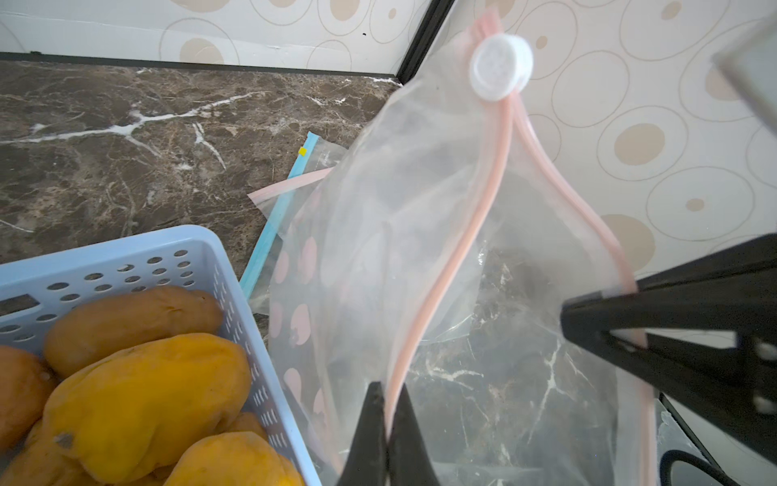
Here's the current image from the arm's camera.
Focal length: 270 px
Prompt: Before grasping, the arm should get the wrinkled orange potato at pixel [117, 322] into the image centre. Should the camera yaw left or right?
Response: Left.

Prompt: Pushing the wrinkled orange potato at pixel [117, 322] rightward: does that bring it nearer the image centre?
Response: Yes.

